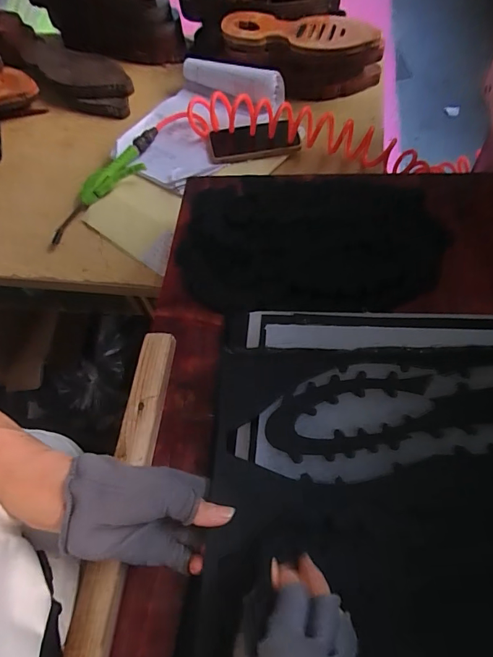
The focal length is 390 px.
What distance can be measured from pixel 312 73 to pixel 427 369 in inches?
26.31

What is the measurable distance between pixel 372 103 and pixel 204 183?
0.436 meters

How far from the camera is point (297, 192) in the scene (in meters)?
0.530

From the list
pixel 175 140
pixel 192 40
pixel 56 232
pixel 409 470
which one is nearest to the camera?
pixel 409 470

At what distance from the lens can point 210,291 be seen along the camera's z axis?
1.657 ft

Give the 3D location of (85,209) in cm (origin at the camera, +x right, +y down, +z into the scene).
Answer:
(-27.0, -19.4, 71.7)

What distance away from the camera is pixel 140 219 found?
697 millimetres

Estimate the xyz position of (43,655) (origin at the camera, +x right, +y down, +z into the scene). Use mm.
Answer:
(-170, 277, 312)

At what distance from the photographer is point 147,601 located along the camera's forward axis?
34.3cm

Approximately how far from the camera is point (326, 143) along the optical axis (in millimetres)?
722

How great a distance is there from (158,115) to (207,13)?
24.5 centimetres

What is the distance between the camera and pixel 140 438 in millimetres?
408

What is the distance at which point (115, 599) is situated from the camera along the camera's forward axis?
0.333 m

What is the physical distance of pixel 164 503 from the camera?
0.273 metres

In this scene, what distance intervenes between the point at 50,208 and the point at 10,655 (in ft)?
2.158

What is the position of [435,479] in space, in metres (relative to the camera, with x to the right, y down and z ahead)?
(0.160, 0.129, 0.307)

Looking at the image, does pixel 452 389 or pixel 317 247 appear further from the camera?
pixel 317 247

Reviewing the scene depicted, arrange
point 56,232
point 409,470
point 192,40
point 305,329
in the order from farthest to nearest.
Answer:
point 192,40 > point 56,232 > point 305,329 > point 409,470

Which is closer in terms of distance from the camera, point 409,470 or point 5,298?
point 409,470

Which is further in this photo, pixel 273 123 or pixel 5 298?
pixel 5 298

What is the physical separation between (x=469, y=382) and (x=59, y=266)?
24.14 inches

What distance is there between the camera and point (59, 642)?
320 millimetres

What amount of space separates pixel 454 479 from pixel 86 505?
0.942ft
